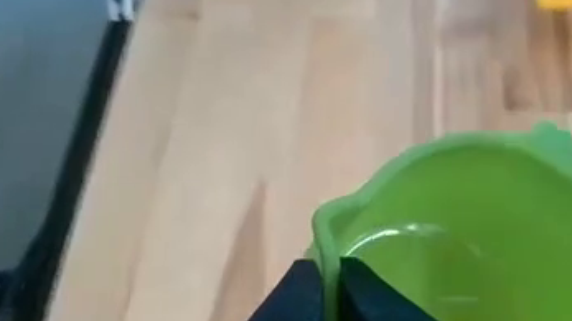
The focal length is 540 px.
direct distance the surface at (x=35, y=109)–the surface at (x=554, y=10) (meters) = 1.38
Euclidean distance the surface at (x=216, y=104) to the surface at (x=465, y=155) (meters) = 0.27
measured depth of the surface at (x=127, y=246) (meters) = 0.34
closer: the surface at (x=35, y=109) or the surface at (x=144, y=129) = surface at (x=144, y=129)
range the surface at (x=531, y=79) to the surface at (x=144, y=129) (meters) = 0.26
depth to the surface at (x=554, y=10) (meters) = 0.38
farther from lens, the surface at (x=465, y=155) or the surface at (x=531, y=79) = surface at (x=531, y=79)
